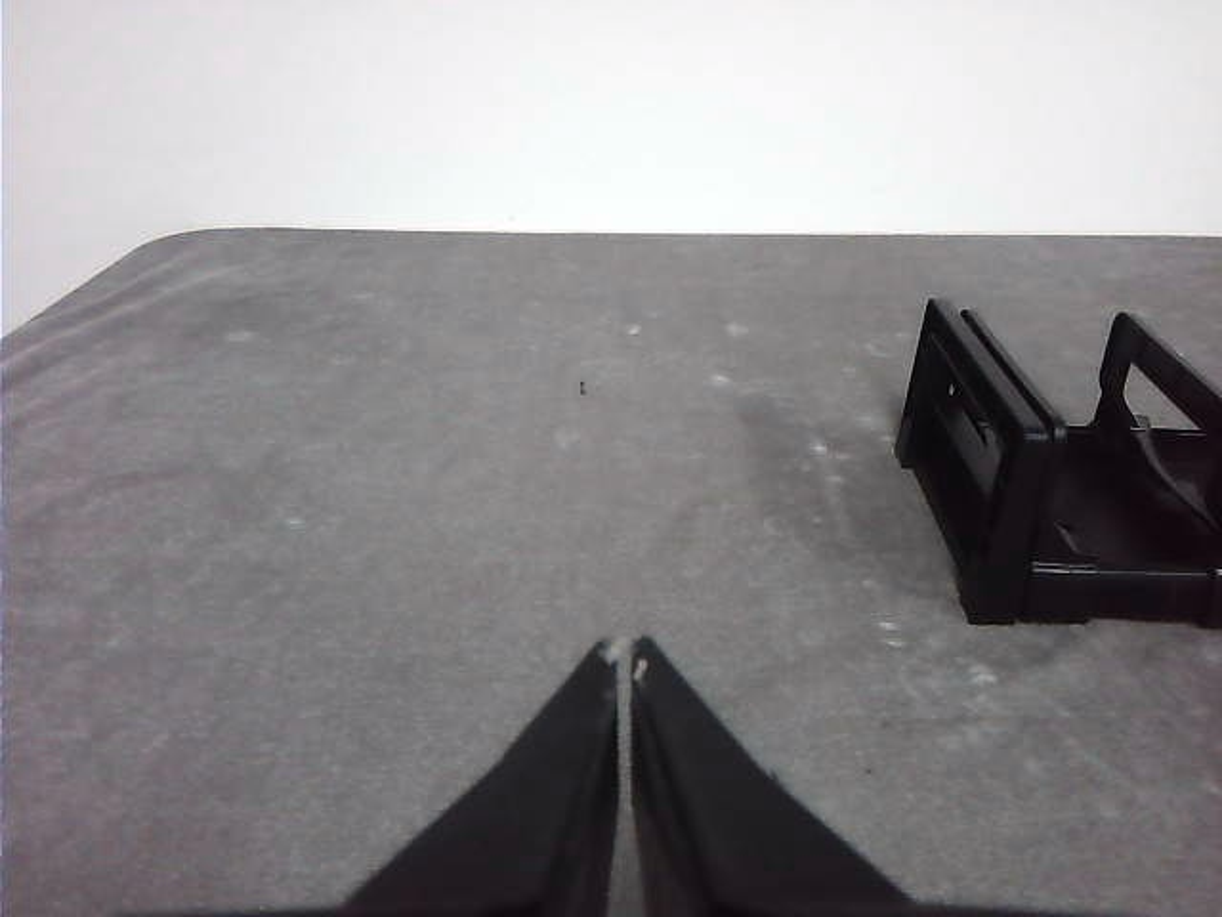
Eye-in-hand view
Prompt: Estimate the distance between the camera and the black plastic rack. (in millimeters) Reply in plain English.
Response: About 291 mm from the camera.

